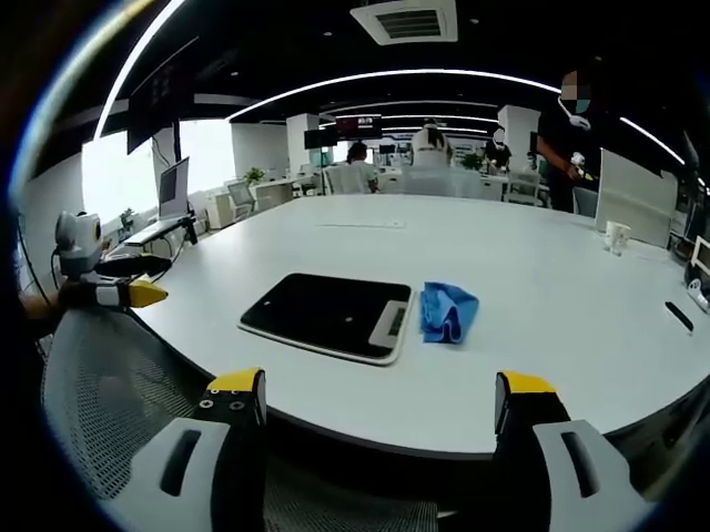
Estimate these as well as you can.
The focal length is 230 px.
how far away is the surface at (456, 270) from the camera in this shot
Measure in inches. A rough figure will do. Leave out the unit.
16

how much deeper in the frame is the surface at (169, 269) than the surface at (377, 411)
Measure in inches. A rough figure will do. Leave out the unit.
13

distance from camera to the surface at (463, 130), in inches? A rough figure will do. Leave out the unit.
201

